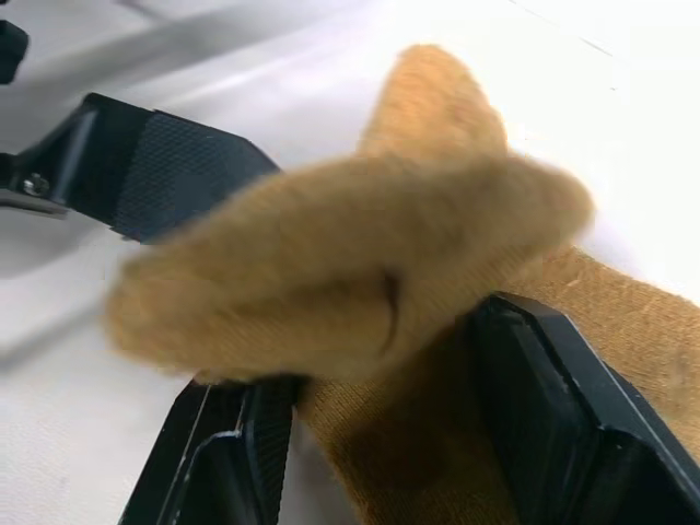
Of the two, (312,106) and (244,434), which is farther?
(312,106)

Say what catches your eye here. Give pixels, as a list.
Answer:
- bunched mustard-yellow sock (372, 273)

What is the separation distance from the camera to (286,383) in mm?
63

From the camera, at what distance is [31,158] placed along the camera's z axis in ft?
0.31

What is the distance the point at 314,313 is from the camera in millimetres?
62

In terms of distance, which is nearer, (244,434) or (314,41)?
(244,434)

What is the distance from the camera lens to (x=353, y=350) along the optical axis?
0.07m

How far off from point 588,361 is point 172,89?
0.16 m

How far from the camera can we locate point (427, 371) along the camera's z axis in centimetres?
7.9

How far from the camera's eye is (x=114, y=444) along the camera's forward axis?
3.49 inches

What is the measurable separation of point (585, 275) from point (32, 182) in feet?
0.40

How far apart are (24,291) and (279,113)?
96 millimetres

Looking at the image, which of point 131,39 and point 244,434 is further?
point 131,39

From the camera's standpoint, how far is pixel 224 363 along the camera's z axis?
56 millimetres

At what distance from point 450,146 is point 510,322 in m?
0.04

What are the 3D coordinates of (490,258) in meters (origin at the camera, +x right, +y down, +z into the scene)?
(0.028, -0.001, 0.081)

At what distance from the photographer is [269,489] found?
0.202 feet

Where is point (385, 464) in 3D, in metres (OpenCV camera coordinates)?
(0.007, 0.035, 0.075)
